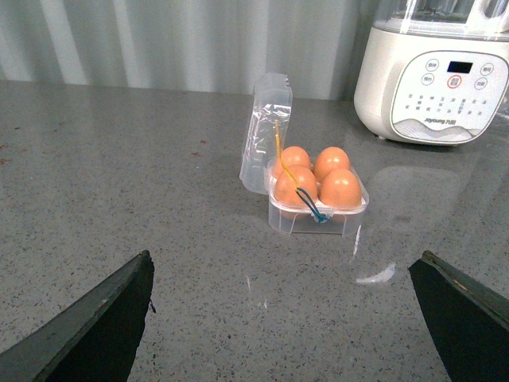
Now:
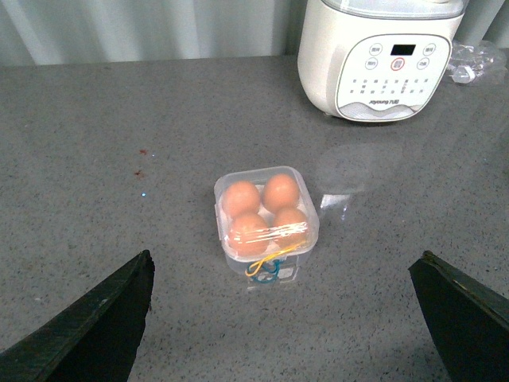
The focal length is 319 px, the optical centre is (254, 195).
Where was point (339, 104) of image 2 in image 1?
[394, 120]
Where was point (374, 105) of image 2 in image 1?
[429, 123]
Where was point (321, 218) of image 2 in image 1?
[371, 206]
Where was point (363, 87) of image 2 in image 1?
[419, 104]
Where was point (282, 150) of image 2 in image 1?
hidden
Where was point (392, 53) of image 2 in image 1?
[449, 70]
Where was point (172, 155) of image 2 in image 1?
[228, 147]
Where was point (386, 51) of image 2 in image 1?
[442, 67]
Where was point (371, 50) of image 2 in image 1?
[427, 65]
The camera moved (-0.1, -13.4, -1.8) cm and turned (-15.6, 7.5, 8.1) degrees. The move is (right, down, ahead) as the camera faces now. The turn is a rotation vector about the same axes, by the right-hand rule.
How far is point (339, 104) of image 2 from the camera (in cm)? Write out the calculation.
In image 1: (394, 120)
Lens distortion: small
Corrected for the turn = (394, 120) rotated by (15.6, -7.5, -8.1) degrees = (341, 8)
Parallax in y = 8 - 104 = -96 px
Pixels from centre = 8 - 195 = -187 px
Depth = (focal length * move down - pixels from centre * move ahead) / parallax = (319 * (-13.4) - (-187) * (-1.8)) / (-96) = (-4274.6 - 336.6) / (-96) = -4611.2 / (-96) = 48.0 cm
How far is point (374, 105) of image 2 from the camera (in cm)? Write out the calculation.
In image 1: (429, 123)
Lens distortion: small
Corrected for the turn = (429, 123) rotated by (15.6, -7.5, -8.1) degrees = (376, 8)
Parallax in y = 8 - 105 = -97 px
Pixels from centre = 8 - 195 = -187 px
Depth = (focal length * move down - pixels from centre * move ahead) / parallax = (319 * (-13.4) - (-187) * (-1.8)) / (-97) = (-4274.6 - 336.6) / (-97) = -4611.2 / (-97) = 47.5 cm
